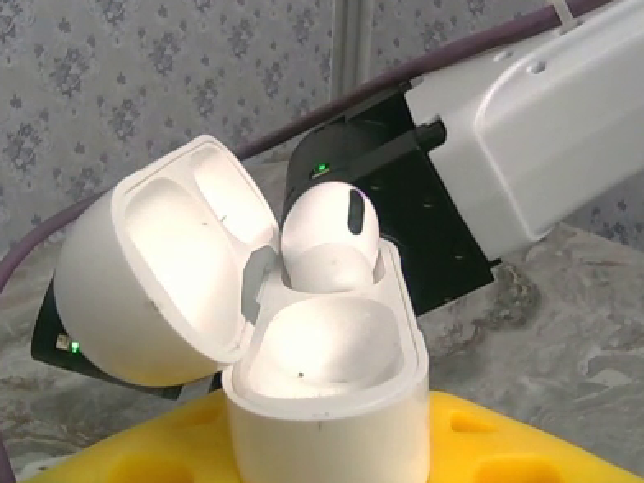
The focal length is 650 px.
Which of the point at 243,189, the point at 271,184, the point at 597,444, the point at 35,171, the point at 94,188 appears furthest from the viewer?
the point at 271,184

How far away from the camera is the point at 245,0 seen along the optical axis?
30.54 inches

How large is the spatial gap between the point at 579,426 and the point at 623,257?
0.275 m

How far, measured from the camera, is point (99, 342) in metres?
0.062

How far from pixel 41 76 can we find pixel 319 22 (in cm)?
41.3

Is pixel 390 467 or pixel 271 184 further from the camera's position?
pixel 271 184

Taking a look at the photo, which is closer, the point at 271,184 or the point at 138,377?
the point at 138,377

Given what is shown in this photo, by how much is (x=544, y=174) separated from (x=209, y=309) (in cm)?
16.4

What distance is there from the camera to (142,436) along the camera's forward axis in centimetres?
7.5

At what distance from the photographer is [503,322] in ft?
1.918

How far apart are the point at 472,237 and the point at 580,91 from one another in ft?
0.186

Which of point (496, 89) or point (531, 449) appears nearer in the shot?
point (531, 449)

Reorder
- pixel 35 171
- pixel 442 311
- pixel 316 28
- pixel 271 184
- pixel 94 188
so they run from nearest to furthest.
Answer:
pixel 442 311 → pixel 35 171 → pixel 94 188 → pixel 271 184 → pixel 316 28

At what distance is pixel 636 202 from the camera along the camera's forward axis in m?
0.757

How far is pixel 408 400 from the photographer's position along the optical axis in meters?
0.063

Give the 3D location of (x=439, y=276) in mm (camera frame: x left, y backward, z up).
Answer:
(-40, -218, -12)

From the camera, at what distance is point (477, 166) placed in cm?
20.1

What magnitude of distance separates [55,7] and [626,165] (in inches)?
22.47

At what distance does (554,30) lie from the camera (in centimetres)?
20.7

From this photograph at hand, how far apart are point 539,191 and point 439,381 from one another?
33.5 centimetres

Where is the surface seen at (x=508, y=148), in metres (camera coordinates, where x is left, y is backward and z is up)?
(-0.059, -0.200, 0.029)

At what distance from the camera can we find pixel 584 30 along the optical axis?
19.6cm

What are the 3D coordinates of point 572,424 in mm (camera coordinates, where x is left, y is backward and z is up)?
(-185, -484, -135)
